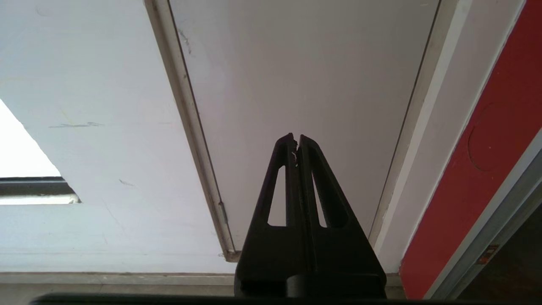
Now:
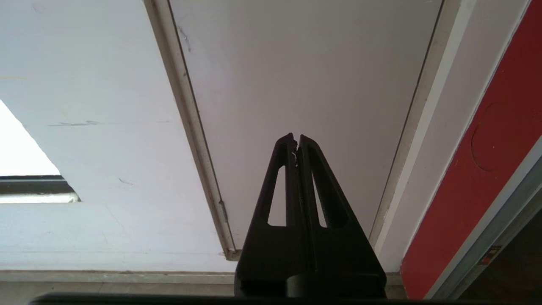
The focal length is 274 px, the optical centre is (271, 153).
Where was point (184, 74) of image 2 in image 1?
[185, 76]
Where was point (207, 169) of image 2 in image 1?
[207, 170]
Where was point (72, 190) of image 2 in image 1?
[72, 192]
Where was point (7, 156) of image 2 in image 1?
[7, 158]
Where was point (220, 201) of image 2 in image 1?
[220, 203]
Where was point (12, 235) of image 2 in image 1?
[11, 237]
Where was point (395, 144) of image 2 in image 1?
[393, 145]
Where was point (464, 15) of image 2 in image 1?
[460, 17]
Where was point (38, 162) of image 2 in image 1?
[38, 163]
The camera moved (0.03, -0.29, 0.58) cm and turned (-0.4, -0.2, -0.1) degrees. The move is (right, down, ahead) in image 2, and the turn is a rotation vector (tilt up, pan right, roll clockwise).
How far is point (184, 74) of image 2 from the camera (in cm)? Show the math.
Same point in image 1: (185, 76)
Lens distortion: small
Without the rotation = (185, 76) rotated by (0.4, 0.2, 0.1) degrees = (186, 74)
Disparity in x = 186 - 184 = 2 px, too small to triangulate
Depth by eye ~ 59.9 cm
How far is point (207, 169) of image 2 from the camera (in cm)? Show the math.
Same point in image 1: (207, 170)
Lens distortion: small
Without the rotation = (207, 170) rotated by (0.4, 0.2, 0.1) degrees = (208, 168)
Disparity in x = 208 - 207 = 1 px, too small to triangulate
Depth by eye ~ 78.5 cm
